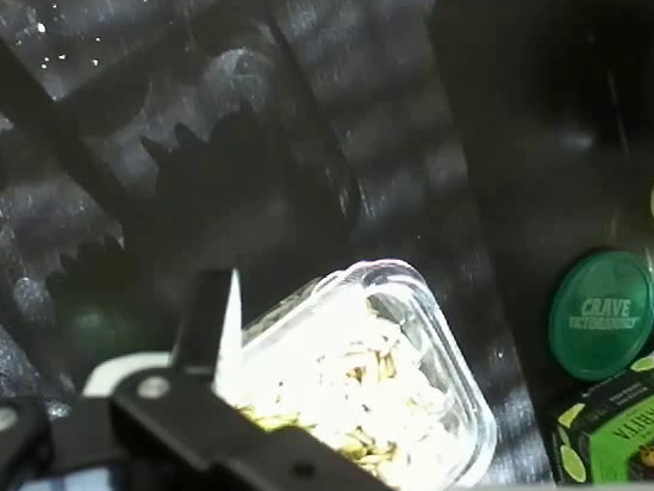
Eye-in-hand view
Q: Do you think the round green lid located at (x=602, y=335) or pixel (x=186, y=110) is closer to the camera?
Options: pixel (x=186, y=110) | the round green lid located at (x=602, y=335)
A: pixel (x=186, y=110)
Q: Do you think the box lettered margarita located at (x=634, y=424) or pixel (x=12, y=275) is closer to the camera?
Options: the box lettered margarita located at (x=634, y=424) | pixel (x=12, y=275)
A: pixel (x=12, y=275)
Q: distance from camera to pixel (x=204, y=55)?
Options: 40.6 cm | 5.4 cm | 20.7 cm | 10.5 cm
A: 40.6 cm
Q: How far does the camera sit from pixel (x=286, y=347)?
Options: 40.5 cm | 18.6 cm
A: 40.5 cm
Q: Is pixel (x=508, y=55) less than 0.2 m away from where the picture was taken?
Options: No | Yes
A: No
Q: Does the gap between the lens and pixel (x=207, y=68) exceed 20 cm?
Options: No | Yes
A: Yes
